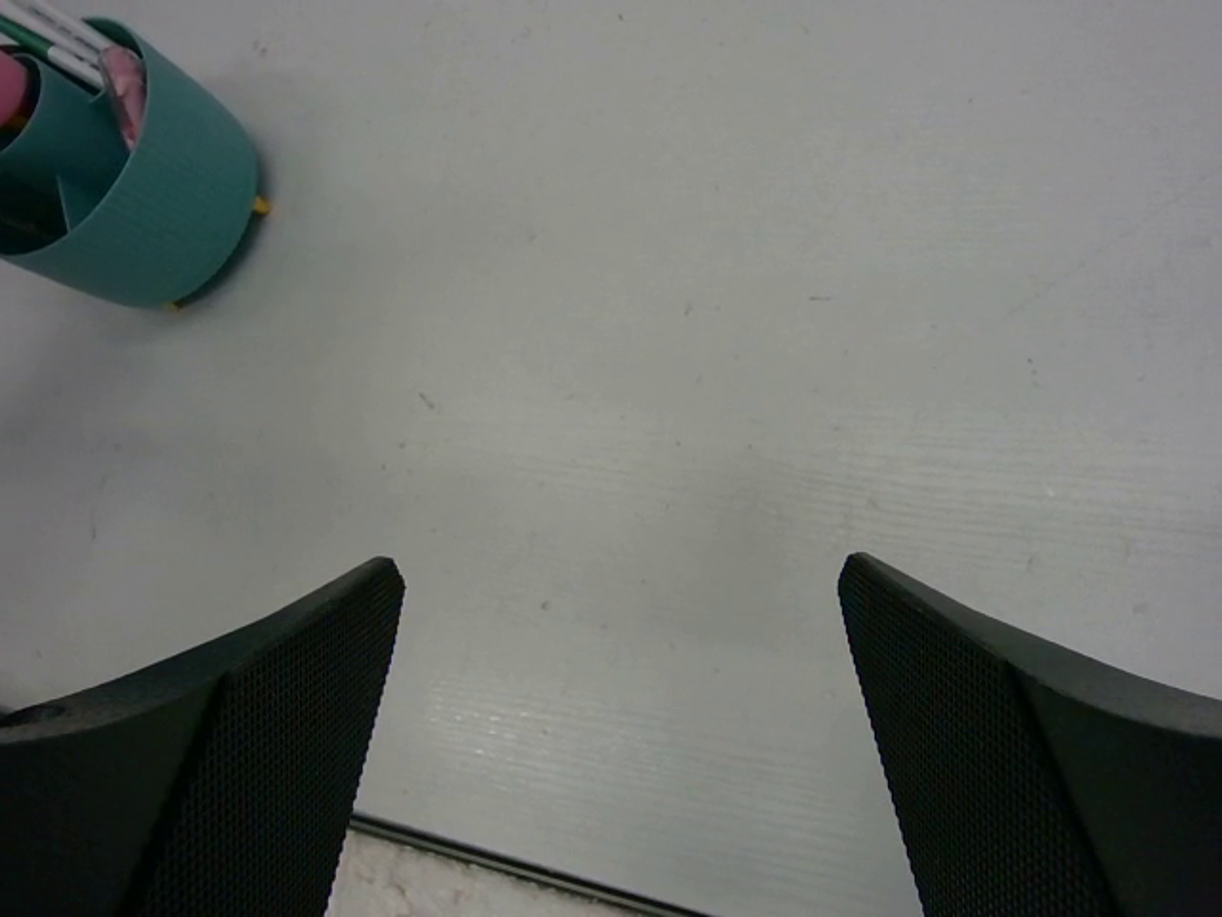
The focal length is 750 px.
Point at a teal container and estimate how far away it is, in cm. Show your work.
Location: (146, 239)
Edge pixels: (97, 294), (188, 78)
Size in pixels = sqrt((188 - 97)^2 + (294 - 78)^2) = 234 px
Real size ≈ 13.6 cm
Depth = focal length * real size / size in pixels = 750 * 13.6 / 234 = 43.6 cm
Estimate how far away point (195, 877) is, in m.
0.080
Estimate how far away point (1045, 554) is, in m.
0.295
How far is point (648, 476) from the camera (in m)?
0.356
